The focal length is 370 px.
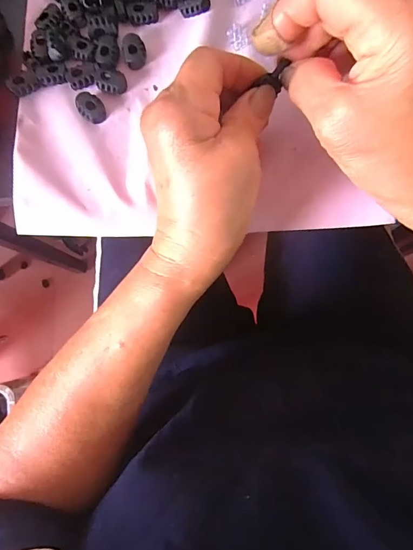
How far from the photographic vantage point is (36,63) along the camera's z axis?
26.3cm

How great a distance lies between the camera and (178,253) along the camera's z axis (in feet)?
0.675

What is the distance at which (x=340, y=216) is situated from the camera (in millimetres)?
252

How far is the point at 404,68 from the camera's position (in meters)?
0.145

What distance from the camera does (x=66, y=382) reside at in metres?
0.227

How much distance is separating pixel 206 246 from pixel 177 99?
2.96 inches

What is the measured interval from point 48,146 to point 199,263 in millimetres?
151

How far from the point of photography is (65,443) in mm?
226

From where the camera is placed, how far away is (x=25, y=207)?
25.5 cm

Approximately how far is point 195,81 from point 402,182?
113 mm

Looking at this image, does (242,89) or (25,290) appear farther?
(25,290)

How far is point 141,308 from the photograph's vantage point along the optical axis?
0.212 metres

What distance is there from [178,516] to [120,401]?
0.078m

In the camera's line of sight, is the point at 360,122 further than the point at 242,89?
No

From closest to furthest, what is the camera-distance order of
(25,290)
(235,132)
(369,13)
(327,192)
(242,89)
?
(369,13)
(235,132)
(242,89)
(327,192)
(25,290)

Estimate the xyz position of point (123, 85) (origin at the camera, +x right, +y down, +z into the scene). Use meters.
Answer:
(-0.059, -0.135, 0.262)

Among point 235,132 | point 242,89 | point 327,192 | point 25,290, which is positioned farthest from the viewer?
point 25,290

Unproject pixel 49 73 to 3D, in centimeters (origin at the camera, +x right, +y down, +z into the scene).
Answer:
(-11.2, -14.4, 26.2)

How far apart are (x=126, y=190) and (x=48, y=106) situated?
8.7 centimetres

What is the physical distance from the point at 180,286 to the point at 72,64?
189mm

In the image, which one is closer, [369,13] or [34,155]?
[369,13]

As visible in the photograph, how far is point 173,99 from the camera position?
0.181 m

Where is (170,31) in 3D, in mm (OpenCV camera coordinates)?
(-26, -177, 267)
